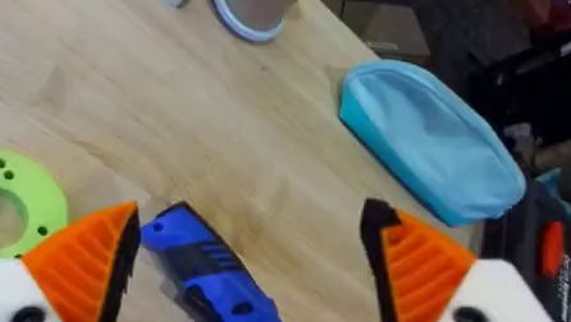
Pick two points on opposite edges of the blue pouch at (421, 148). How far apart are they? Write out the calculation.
Physical size ≈ 9.8 cm
Endpoints: (396, 174), (465, 104)
Size in the image = √((465 - 396)² + (174 - 104)²) = 98 px
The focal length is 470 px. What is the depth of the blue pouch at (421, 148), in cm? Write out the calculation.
Depth = focal length · physical size / size in the image = 470 · 9.8 / 98 = 47.0 cm
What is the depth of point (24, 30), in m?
0.335
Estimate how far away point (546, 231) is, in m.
0.544
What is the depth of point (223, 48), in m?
0.433
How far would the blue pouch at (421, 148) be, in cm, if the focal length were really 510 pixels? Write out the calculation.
Depth = focal length · physical size / size in the image = 510 · 9.8 / 98 = 51.0 cm
